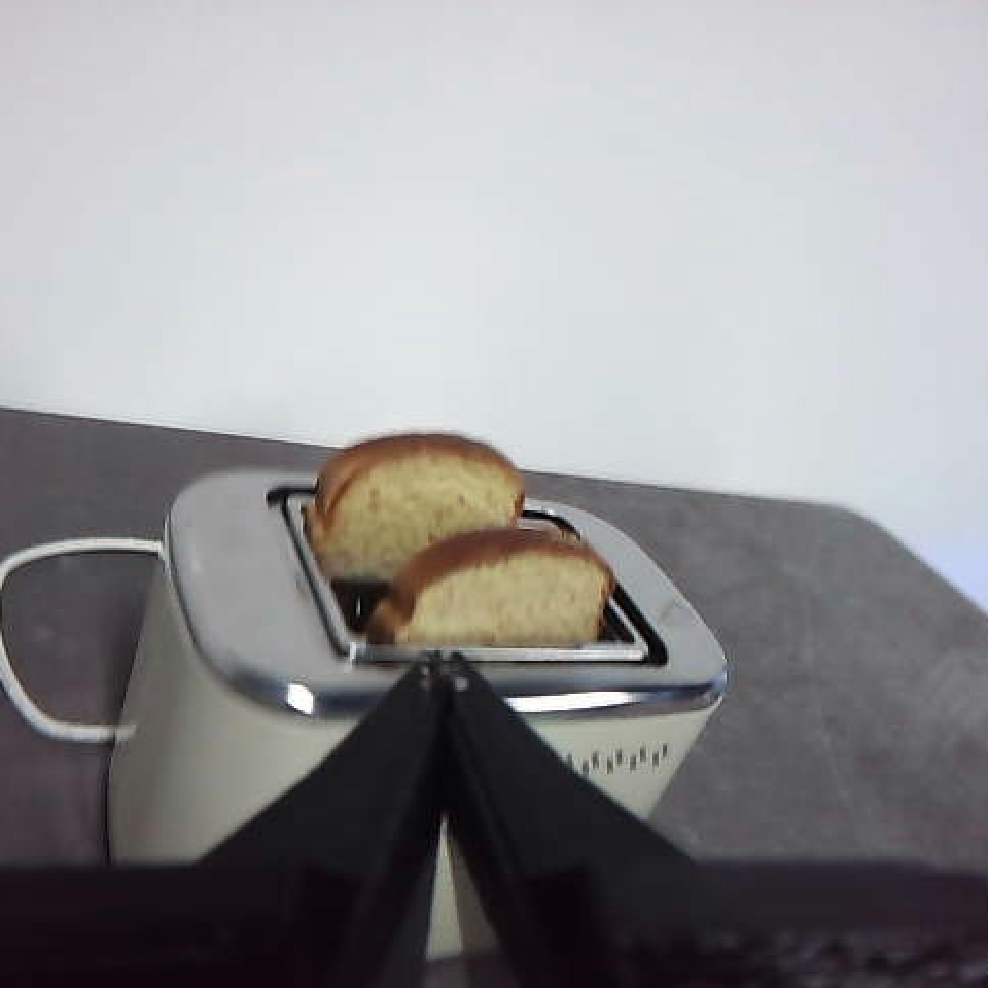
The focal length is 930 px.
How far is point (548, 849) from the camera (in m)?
0.08
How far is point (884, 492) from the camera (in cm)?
125.9
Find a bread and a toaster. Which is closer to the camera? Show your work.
Bread: at (396, 495), depth ≈ 41.9 cm
Toaster: at (258, 669), depth ≈ 33.0 cm
Compare the depths: 33.0 < 41.9
Answer: toaster
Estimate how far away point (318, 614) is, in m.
0.37
